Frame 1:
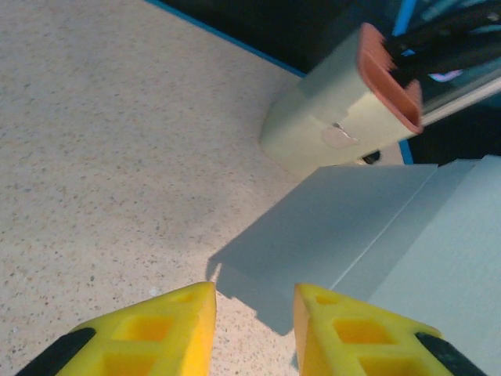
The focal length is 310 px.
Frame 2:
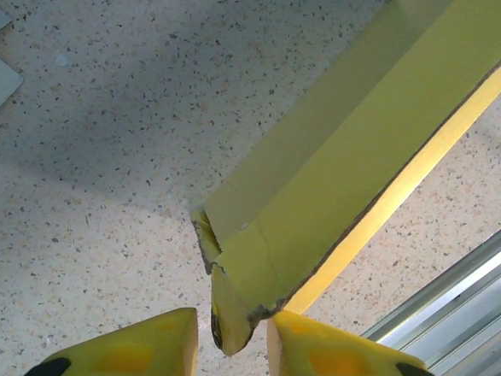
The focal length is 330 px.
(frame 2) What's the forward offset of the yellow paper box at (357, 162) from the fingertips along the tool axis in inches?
0.6 inches
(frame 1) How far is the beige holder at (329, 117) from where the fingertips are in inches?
13.7 inches
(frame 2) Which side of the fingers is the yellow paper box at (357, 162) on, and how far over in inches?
right 1.3 inches
